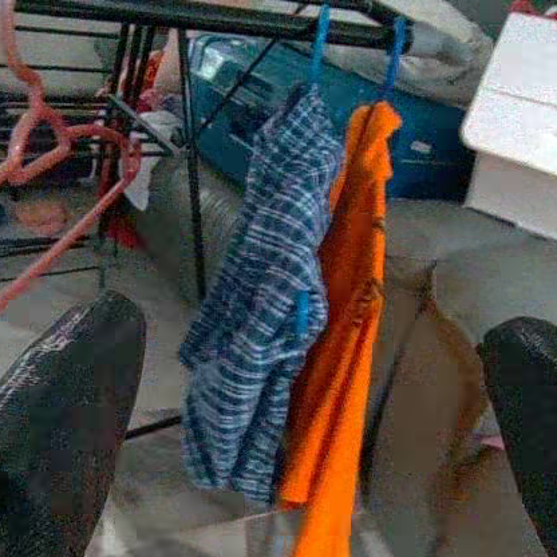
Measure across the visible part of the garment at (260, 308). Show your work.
Actual span ≈ 37.4 cm
Edge pixels: (207, 486), (323, 103)
Span in the image = √((323 - 207)² + (486 - 103)²) = 400 px
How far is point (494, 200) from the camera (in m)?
0.88
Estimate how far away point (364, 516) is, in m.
1.04
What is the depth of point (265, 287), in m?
0.45
